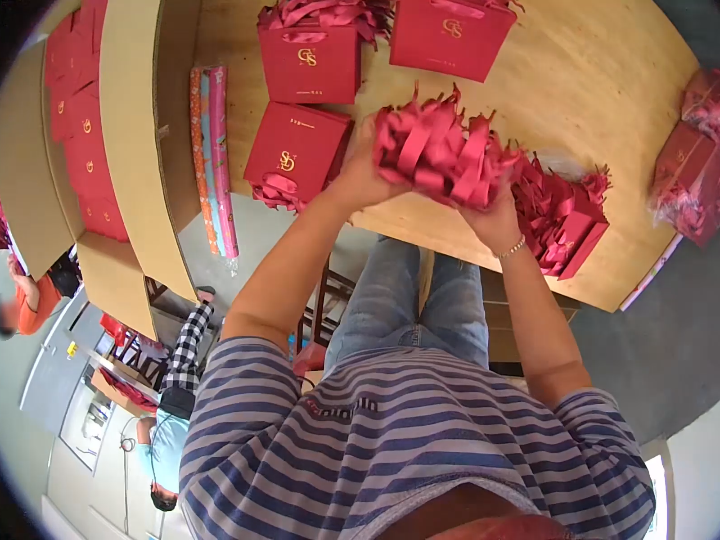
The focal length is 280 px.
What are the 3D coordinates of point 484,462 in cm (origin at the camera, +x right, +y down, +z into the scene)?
(7.8, 12.6, 13.5)

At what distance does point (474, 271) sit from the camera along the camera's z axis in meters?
0.681

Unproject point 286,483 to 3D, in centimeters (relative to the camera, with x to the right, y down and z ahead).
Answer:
(-5.0, 13.4, 13.2)

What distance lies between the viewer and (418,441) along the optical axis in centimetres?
16.4

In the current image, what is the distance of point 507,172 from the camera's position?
302mm

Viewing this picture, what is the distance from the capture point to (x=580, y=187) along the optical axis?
0.407 meters

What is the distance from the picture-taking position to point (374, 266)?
0.667m

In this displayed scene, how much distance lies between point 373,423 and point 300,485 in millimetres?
80

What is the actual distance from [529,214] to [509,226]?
14.5cm

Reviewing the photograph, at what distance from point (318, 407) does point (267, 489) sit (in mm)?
107

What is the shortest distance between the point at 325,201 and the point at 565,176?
0.425 meters

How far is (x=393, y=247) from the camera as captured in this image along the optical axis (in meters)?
0.699

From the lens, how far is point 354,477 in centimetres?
14.9

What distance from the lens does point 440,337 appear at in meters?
0.539

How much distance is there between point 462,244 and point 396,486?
1.704 feet

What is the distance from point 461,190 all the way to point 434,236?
0.291 metres

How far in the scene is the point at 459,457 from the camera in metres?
0.140

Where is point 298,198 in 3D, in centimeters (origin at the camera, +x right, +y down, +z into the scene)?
(-10.4, -11.8, 44.5)
